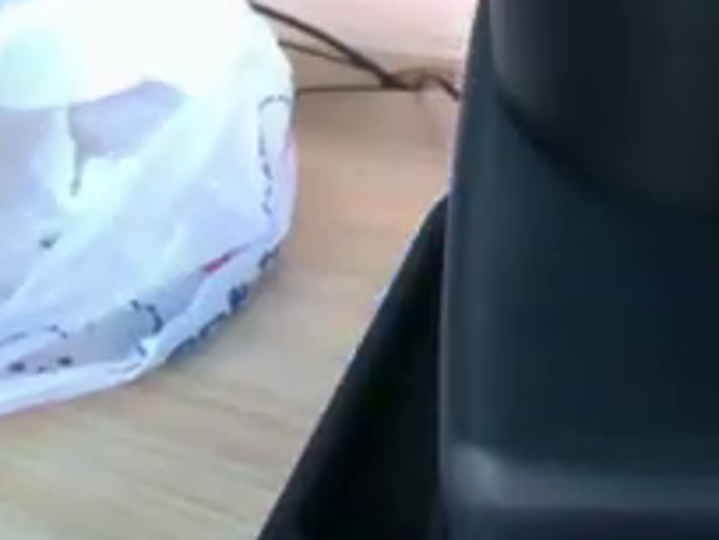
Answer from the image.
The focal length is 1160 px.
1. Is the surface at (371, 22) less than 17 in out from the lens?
No
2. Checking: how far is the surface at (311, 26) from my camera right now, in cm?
80.8 cm
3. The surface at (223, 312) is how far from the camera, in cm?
49.2 cm
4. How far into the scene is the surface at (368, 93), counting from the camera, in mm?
719 mm
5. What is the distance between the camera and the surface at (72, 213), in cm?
49.5 cm
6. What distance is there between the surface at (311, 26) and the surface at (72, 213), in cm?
35.4 cm
